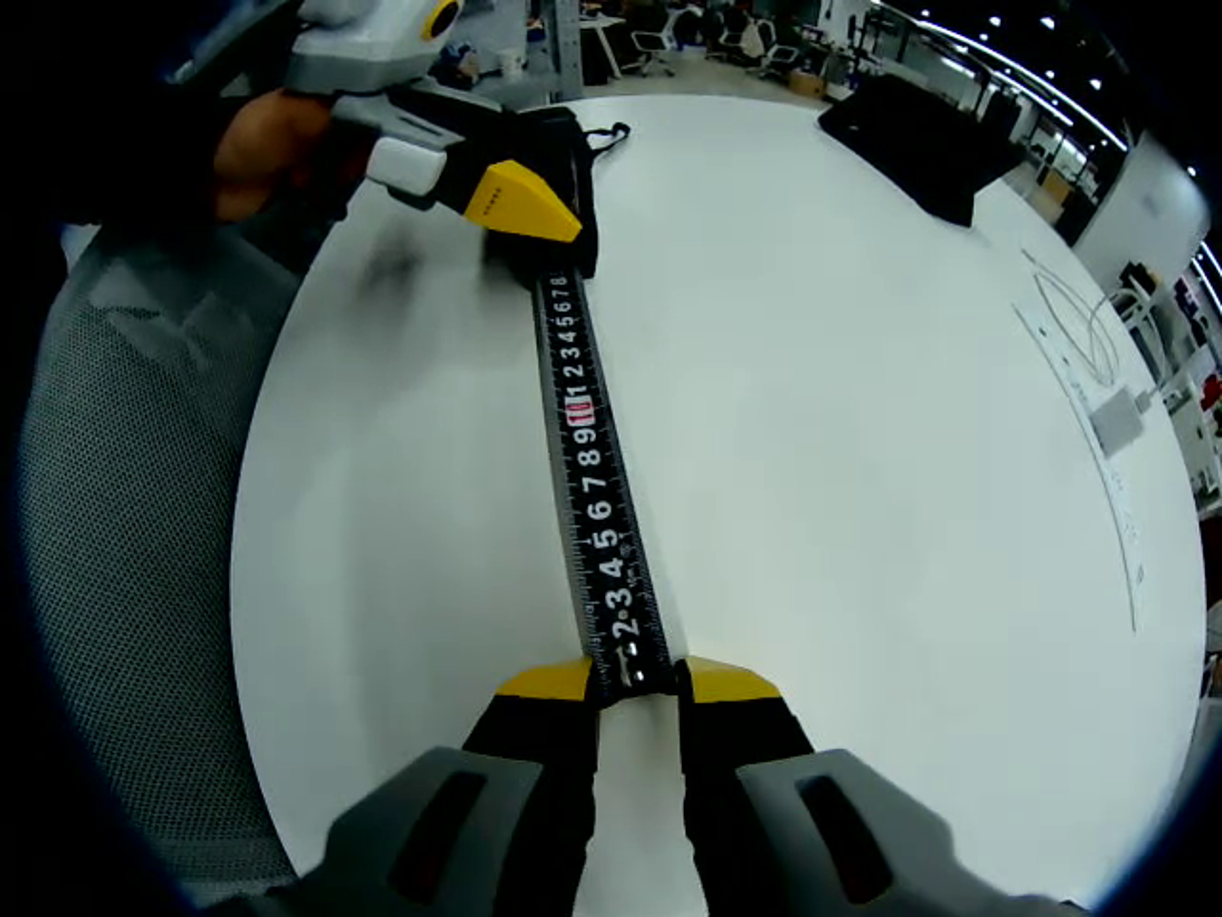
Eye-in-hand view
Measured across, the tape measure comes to 0.025 m.
